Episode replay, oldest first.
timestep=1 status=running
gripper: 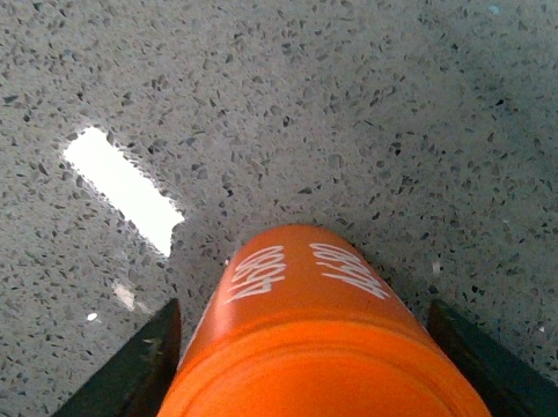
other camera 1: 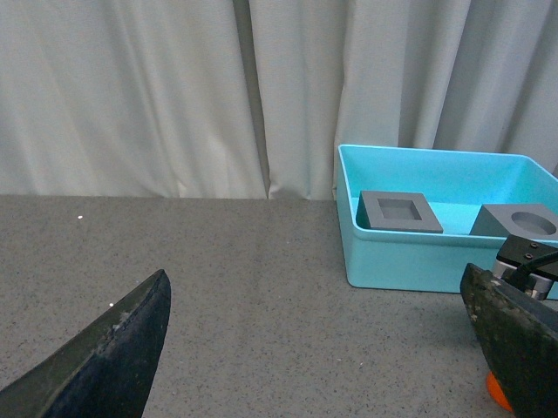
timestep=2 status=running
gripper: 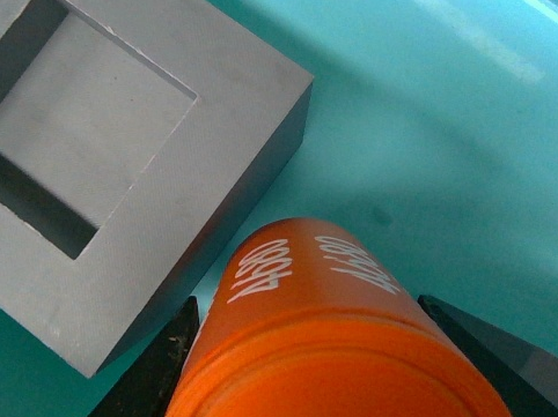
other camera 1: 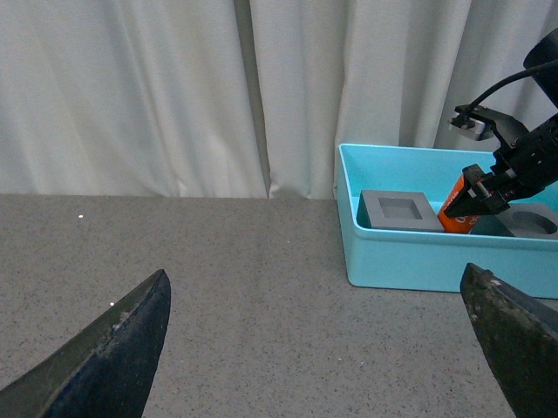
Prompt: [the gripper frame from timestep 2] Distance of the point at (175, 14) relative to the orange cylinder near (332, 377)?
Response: 9.2 centimeters

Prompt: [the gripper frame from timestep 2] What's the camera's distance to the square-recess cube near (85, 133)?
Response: 12.2 centimeters

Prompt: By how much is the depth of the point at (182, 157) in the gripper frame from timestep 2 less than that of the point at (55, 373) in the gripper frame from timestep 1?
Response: 2.9 centimeters

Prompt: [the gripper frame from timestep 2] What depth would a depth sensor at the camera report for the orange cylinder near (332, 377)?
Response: 5.6 centimeters

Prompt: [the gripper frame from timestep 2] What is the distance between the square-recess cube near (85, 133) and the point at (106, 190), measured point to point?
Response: 1.7 centimeters

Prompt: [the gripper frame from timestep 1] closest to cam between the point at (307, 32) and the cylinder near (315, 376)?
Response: the cylinder near (315, 376)

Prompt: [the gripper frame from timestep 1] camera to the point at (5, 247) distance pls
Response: 13.2 centimeters

